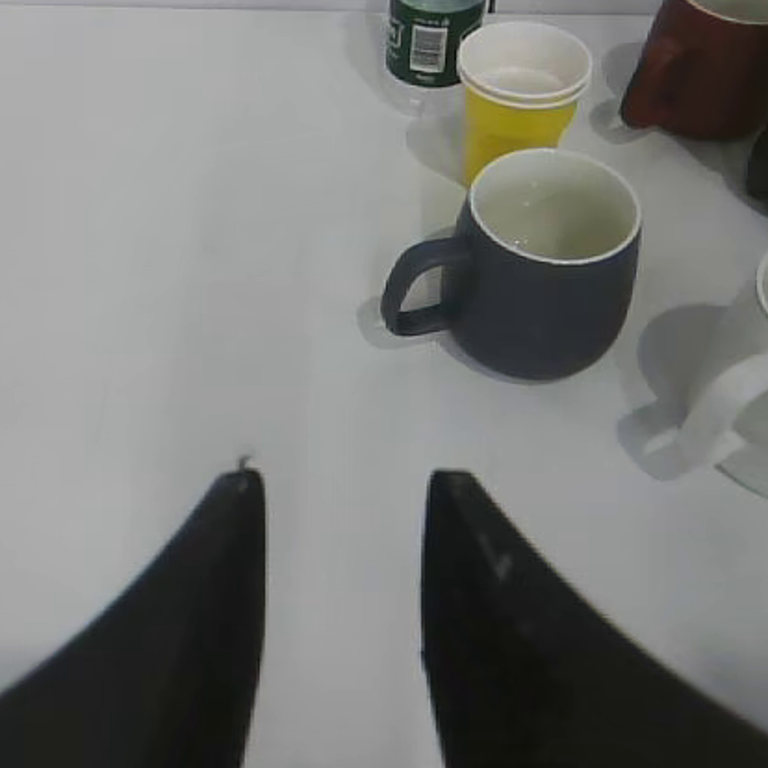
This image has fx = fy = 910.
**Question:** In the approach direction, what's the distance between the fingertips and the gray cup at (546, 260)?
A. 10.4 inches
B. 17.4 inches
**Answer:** A

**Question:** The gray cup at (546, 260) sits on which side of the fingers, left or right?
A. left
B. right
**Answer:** B

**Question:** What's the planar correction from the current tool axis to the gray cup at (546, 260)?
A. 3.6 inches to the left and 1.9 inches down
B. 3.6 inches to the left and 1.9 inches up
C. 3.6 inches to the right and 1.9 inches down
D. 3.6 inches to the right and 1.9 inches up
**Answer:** C

